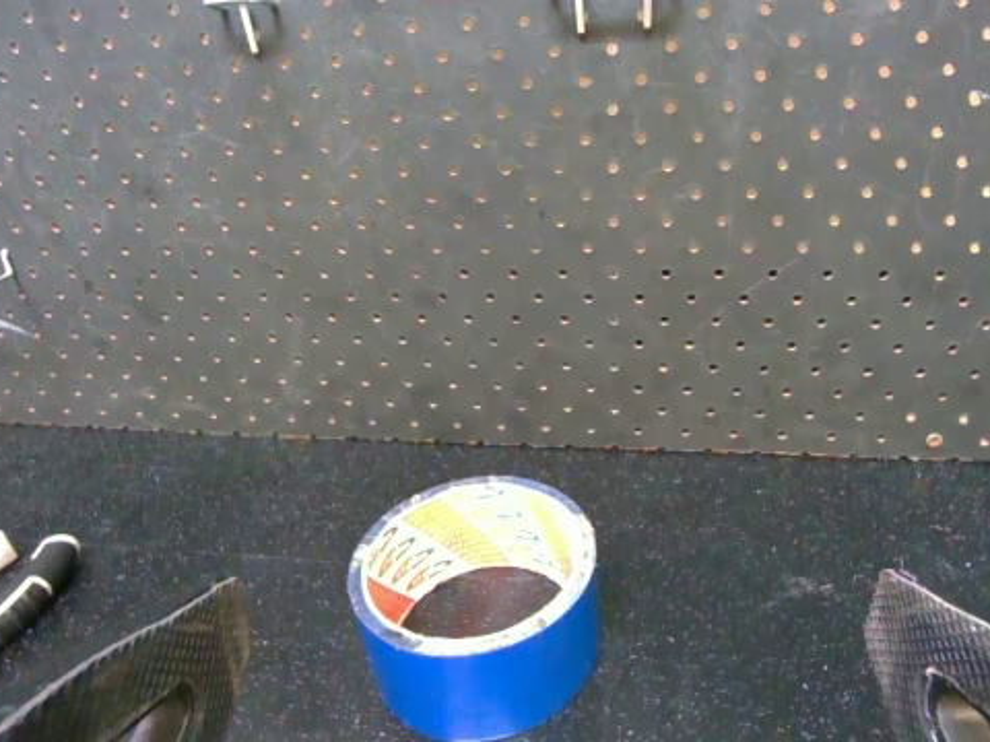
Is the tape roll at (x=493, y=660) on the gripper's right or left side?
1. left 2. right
1

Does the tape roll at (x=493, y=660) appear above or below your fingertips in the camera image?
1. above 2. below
2

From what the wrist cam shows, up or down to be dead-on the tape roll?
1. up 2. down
2

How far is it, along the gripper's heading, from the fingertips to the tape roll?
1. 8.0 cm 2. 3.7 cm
1

